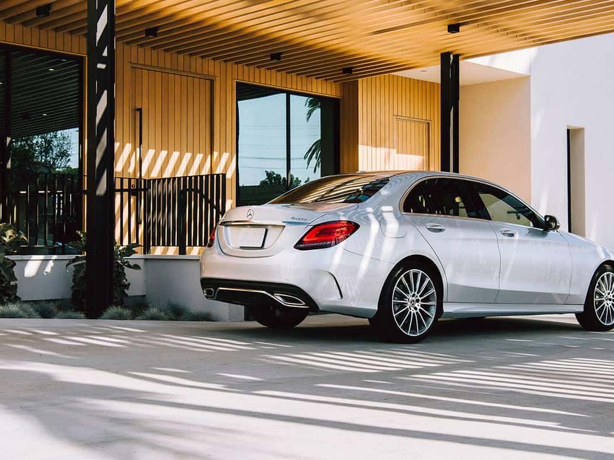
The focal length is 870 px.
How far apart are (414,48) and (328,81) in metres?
3.31

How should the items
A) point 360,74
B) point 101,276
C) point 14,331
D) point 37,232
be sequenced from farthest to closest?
1. point 360,74
2. point 37,232
3. point 101,276
4. point 14,331

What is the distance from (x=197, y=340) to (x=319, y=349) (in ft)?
3.59

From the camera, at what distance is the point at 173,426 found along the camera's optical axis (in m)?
3.86

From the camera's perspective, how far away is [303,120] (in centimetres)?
1596

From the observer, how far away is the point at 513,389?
5.02 metres

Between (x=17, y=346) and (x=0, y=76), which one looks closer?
(x=17, y=346)

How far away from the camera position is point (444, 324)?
360 inches

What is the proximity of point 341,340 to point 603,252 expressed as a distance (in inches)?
118

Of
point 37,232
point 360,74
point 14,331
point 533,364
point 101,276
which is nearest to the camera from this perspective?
point 533,364

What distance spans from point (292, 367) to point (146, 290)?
5553 millimetres

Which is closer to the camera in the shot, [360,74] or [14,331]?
[14,331]

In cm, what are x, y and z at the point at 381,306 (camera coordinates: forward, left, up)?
(693, -60, -61)

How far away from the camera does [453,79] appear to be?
13132 mm

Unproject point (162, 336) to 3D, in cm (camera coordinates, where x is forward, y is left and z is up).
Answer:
(742, 122, -90)

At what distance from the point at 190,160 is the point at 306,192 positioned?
259 inches

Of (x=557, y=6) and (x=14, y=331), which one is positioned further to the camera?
(x=557, y=6)

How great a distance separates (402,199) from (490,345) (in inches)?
57.0

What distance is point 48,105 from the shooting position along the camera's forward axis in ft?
41.2

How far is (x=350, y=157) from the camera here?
16308mm

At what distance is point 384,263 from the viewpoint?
6.87 metres

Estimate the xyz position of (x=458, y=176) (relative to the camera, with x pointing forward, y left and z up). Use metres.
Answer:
(7.99, -1.40, 0.50)

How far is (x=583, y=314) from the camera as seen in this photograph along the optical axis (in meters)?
8.59
